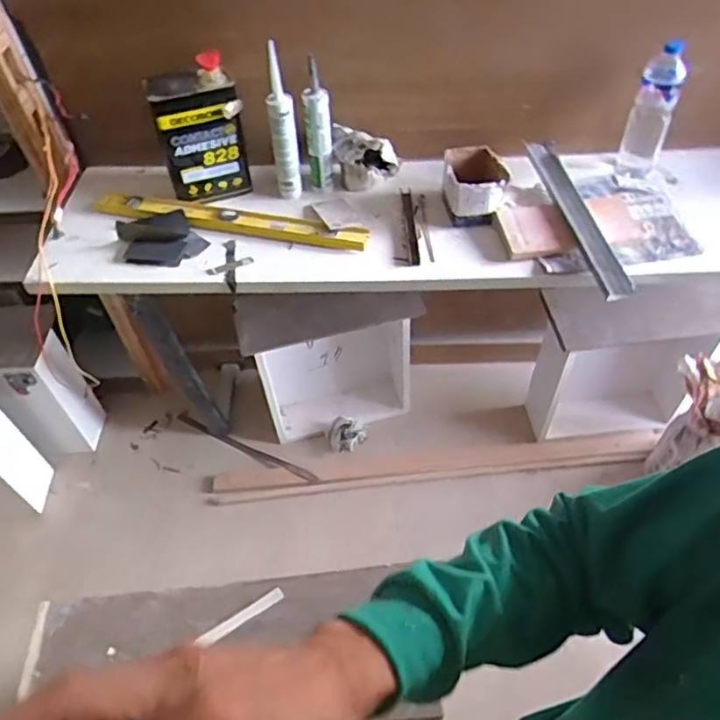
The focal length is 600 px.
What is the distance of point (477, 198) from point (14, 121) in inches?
39.75

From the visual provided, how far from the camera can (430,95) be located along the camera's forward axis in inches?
55.68

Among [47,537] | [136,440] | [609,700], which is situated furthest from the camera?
[136,440]

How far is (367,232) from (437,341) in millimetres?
788

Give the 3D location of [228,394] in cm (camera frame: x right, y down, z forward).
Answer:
(-45.7, 12.0, 208.1)

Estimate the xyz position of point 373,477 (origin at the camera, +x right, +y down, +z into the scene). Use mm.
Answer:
(40, 351, 1788)

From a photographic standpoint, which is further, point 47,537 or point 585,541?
point 47,537

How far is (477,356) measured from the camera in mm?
2087

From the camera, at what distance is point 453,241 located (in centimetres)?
126.1

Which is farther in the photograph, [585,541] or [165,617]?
[165,617]

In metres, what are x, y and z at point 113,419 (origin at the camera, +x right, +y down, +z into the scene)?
(-0.806, 0.193, 1.963)

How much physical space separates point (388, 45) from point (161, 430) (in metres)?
1.334

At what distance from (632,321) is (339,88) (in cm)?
96.3

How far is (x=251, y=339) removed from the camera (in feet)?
4.930

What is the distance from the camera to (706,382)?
4.859 feet

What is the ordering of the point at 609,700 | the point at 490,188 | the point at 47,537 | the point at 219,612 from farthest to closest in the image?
the point at 47,537 > the point at 490,188 > the point at 219,612 > the point at 609,700

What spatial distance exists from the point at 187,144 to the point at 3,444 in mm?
1018

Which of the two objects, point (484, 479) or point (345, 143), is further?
point (484, 479)

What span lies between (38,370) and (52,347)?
4.72 inches

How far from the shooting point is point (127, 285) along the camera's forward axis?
3.925ft

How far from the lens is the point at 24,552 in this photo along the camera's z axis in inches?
67.32

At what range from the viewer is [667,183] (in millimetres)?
1403

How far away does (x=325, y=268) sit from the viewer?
1.212 meters
